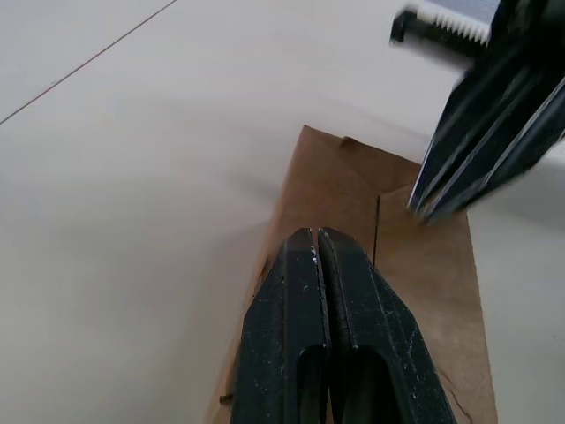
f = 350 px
Q: Range to pixel (69, 79)? Answer in a sentence.
A: Its depth is about 23.8 centimeters.
Q: which one is more distant pixel (316, 213) or pixel (81, 74)
Answer in a sentence.
A: Pixel (81, 74) is farther.
Q: Work out how far pixel (430, 152) is from the camera's viewpoint. Tell me briefly.
A: Somewhere near 10.2 centimeters.
Q: How much distance lies between pixel (316, 213) and pixel (69, 79), point to point? Tell me briefly.
A: Roughly 22.1 centimeters in a straight line.
Q: Depth of pixel (463, 30) from the viewer? Tell me briefly.
A: About 13.0 centimeters.
Q: I need the actual distance from pixel (81, 74) to pixel (275, 272), not the on-screen one. Answer in a sentence.
A: It comes to 24.8 centimeters.
Q: Can you tell if pixel (297, 298) is more than 3 centimeters away from the camera? (Y/N)
A: Y
Q: Does pixel (275, 272) lie beyond 20 centimeters of the camera? (Y/N)
A: N
